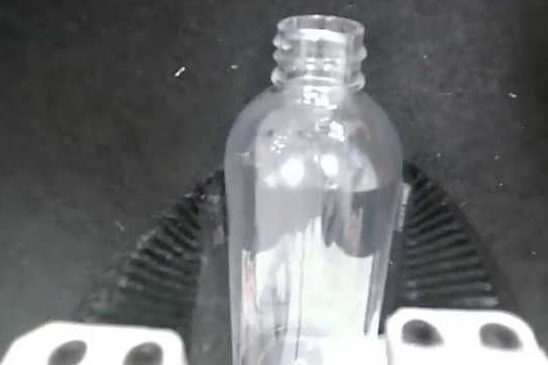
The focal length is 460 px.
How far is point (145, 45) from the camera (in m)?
0.119
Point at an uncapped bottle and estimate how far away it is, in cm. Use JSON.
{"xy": [314, 179], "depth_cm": 10.7}
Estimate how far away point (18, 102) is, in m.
0.126
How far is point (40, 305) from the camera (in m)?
0.157
